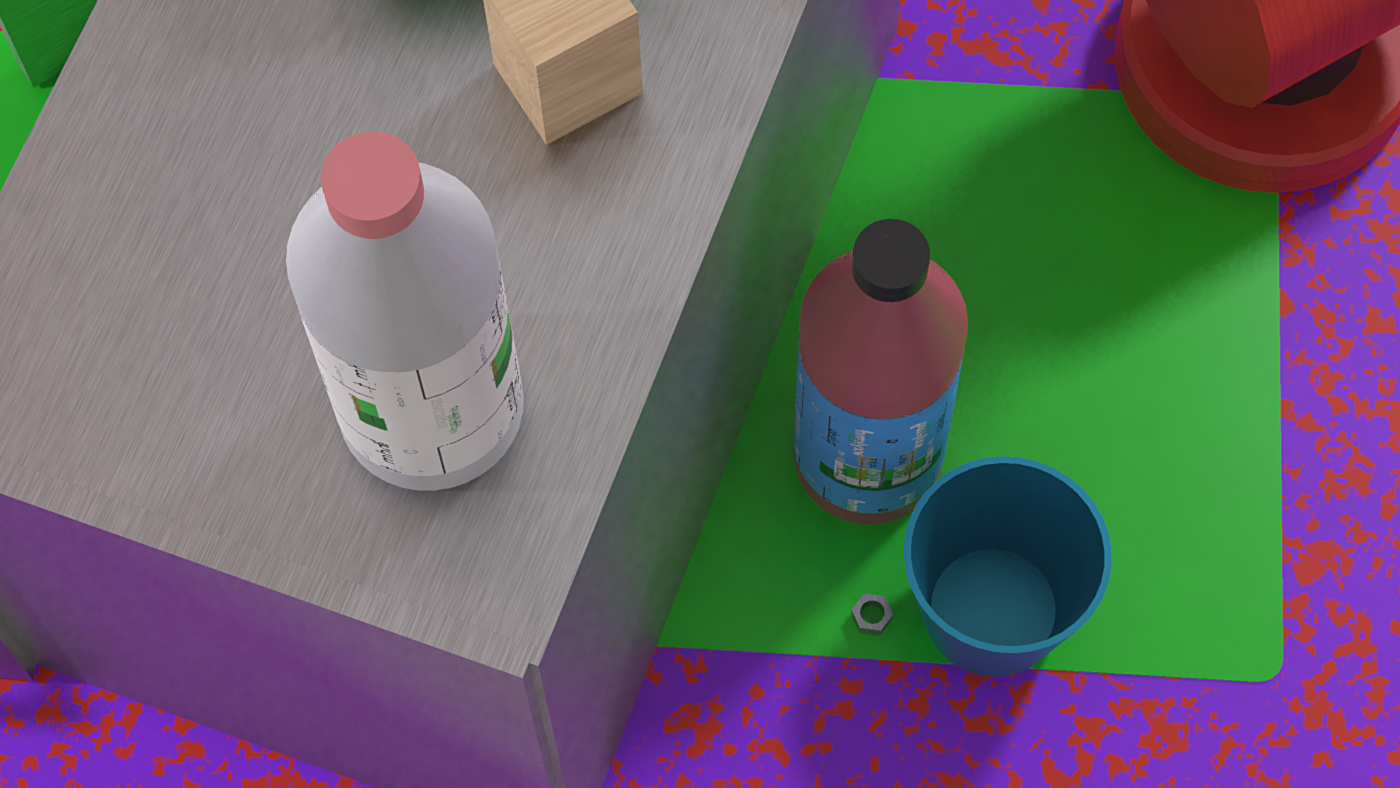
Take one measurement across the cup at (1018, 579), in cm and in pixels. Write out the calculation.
Actual size ≈ 9.2 cm
Edge pixels: (938, 479), (1066, 638)
Apparent size = √((1066 − 938)² + (638 − 479)²) = 204 px
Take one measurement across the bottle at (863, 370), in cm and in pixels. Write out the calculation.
Actual size ≈ 6.6 cm
Edge pixels: (798, 367), (959, 375)
Apparent size = √((959 − 798)² + (375 − 367)²) = 161 px
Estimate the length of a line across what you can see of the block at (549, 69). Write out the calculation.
Actual size ≈ 5.4 cm
Edge pixels: (500, 73), (640, 64)
Apparent size = √((640 − 500)² + (73 − 64)²) = 140 px
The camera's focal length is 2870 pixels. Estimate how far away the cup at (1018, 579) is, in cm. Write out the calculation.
Distance = focal length × actual size / apparent size = 2870 × 9.2 / 204 = 129.4 cm
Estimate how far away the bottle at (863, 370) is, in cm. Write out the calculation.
Distance = focal length × actual size / apparent size = 2870 × 6.6 / 161 = 117.7 cm
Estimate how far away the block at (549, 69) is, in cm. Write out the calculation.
Distance = focal length × actual size / apparent size = 2870 × 5.4 / 140 = 110.7 cm
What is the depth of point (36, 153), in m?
1.07
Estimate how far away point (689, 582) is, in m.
1.29
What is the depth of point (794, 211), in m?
1.25
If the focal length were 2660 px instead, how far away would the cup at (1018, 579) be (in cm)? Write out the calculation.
Distance = focal length × actual size / apparent size = 2660 × 9.2 / 204 = 120.0 cm
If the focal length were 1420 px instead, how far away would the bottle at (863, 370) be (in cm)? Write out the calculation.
Distance = focal length × actual size / apparent size = 1420 × 6.6 / 161 = 58.2 cm
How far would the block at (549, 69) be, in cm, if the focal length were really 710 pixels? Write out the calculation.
Distance = focal length × actual size / apparent size = 710 × 5.4 / 140 = 27.4 cm
